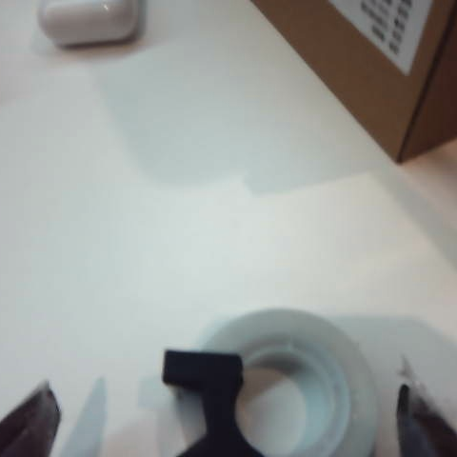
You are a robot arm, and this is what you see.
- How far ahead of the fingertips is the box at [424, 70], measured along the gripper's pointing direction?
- 2.8 inches.
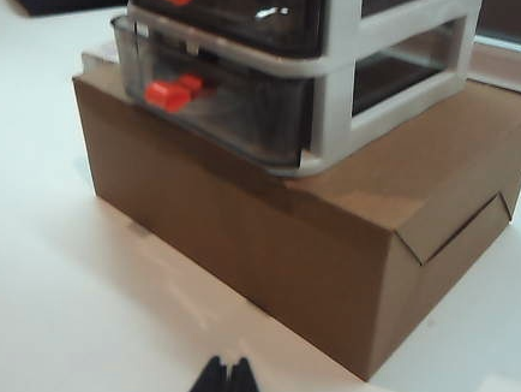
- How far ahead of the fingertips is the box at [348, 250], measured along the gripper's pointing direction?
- 4.7 inches.
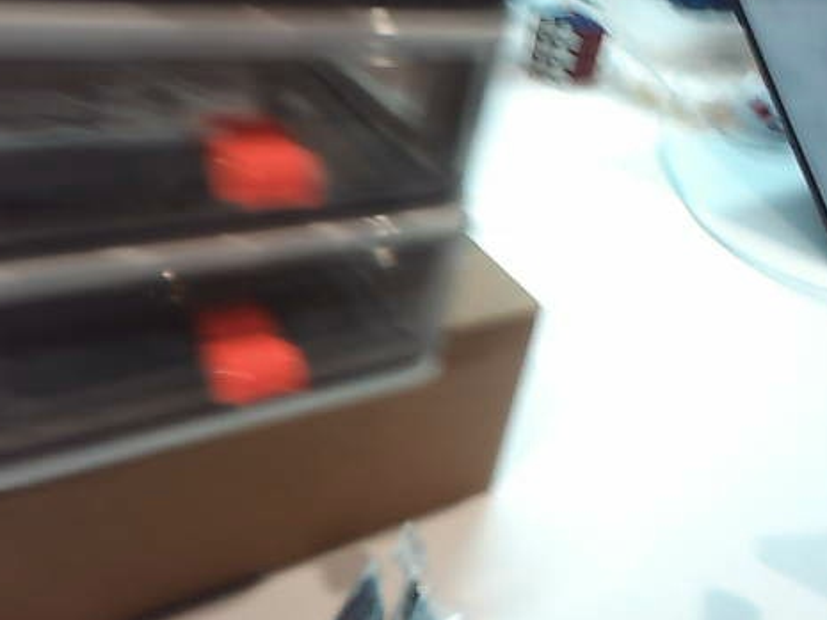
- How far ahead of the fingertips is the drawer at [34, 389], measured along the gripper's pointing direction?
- 3.5 inches.
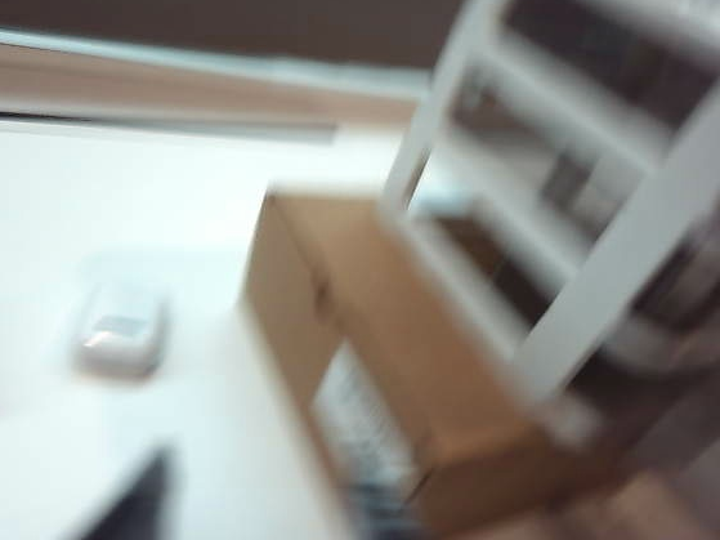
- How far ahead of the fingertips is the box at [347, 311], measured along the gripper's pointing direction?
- 5.3 inches.
